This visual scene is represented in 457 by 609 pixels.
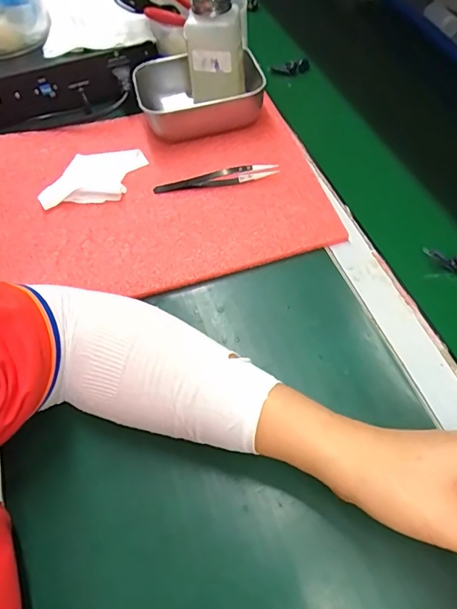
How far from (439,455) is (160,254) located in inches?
10.99

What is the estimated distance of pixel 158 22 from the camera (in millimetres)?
515

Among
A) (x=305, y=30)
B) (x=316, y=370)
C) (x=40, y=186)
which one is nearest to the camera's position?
(x=316, y=370)

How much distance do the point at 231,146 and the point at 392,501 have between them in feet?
1.272

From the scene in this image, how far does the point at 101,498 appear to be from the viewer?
302mm

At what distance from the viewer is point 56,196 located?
453mm

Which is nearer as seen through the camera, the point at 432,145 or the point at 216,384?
the point at 216,384

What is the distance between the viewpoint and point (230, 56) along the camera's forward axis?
44.8 centimetres

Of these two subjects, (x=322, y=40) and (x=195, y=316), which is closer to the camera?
(x=195, y=316)

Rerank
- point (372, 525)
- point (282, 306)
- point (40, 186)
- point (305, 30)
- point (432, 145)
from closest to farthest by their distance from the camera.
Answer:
point (372, 525) → point (282, 306) → point (40, 186) → point (432, 145) → point (305, 30)

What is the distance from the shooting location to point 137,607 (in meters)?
0.269

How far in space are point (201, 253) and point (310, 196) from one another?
123 millimetres

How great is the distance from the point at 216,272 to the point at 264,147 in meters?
0.171

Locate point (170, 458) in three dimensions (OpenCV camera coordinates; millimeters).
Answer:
(-39, 105, 305)

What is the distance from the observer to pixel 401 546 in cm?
26.5

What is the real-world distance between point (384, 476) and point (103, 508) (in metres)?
0.185

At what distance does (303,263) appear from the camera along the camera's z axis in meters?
0.398

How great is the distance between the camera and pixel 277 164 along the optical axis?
1.491ft

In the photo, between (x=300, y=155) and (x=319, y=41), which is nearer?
(x=300, y=155)

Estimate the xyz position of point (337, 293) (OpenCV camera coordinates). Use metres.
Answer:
(0.092, -0.009, 0.374)

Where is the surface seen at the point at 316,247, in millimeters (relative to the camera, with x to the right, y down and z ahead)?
(80, -52, 402)

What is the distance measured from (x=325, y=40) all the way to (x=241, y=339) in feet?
2.349

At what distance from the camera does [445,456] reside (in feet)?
0.739
